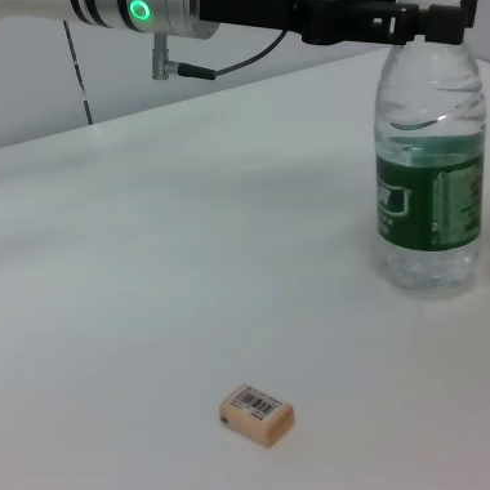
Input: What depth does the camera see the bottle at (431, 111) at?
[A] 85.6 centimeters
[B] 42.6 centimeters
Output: B
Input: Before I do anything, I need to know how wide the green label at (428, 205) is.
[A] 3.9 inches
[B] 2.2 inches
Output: B
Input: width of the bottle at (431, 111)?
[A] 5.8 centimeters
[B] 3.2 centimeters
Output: A
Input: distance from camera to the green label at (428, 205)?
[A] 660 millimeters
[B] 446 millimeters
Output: B
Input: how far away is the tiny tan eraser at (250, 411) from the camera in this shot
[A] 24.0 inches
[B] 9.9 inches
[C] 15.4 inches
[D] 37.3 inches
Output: C
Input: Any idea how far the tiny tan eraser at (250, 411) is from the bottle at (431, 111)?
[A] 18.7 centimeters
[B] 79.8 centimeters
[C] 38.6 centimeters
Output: A
